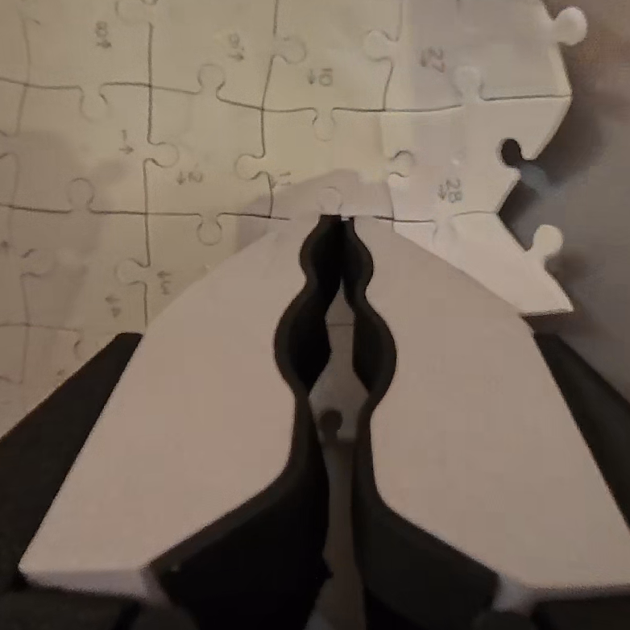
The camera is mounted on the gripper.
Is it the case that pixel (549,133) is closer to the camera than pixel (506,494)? no
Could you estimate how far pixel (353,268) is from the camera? 11.5 centimeters
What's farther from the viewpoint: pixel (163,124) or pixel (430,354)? pixel (163,124)
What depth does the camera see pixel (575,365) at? 8.9 centimeters
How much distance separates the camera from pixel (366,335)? 10.2 centimeters
